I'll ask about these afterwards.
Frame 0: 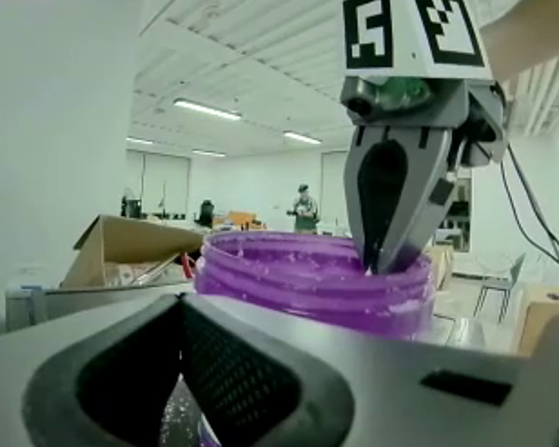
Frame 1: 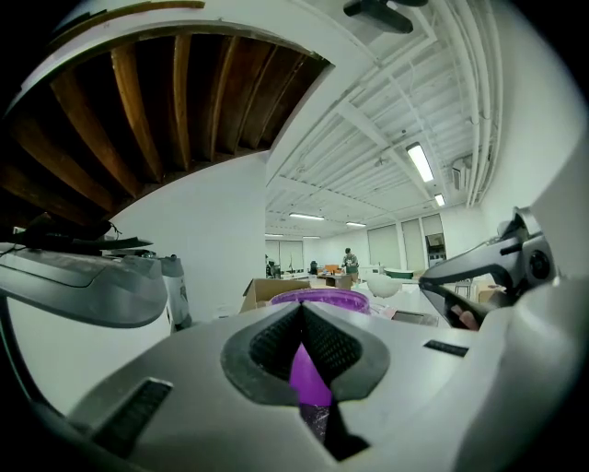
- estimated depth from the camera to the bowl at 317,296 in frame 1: 29 cm.
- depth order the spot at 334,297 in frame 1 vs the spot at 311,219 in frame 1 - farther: The spot at 311,219 in frame 1.
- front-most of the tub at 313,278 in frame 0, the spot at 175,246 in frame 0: The tub at 313,278 in frame 0.
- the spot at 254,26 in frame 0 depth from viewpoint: 210 cm.
